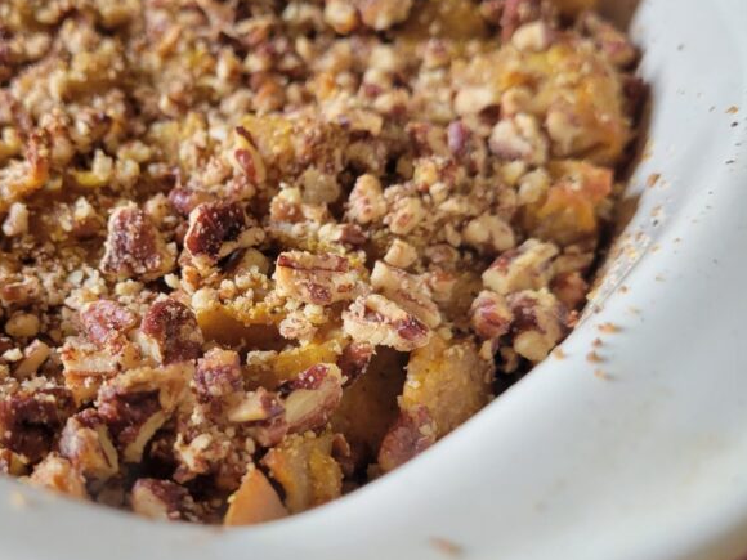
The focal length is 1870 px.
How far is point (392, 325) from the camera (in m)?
0.297
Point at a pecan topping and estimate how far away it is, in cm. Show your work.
Pixel: (316, 277)
Edges: (274, 270), (359, 283)
Size in the image = sqrt((359 - 274)**2 + (283 - 270)**2) = 86 px
Actual size ~ 1.4 cm
Depth = focal length * actual size / size in the image = 1870 * 1.4 / 86 = 30.4 cm
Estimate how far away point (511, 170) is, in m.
0.335
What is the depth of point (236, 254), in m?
0.319
